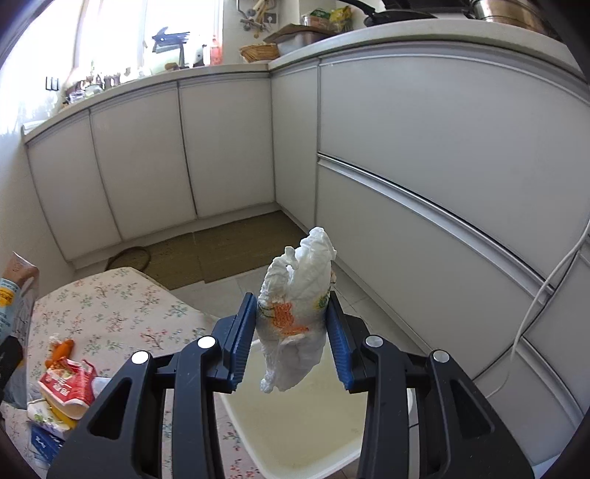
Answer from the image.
How far does the camera sit from pixel <378, 359>?

approximately 65 millimeters

Tell me the distance from the camera to pixel <322, 143>.

approximately 656 millimeters

Would you say pixel <415, 247> is behind pixel <127, 345>, depth-wise, from the camera's view? Return a boolean.

true

Is pixel <315, 299> less than 150 millimeters away from where the picture was taken? Return a boolean.

true

Pixel <238, 177> nearer to the lens than pixel <194, 103>? Return a boolean.

false

What's the spatial distance between pixel <127, 345> and pixel <322, 143>?

approximately 724 millimeters

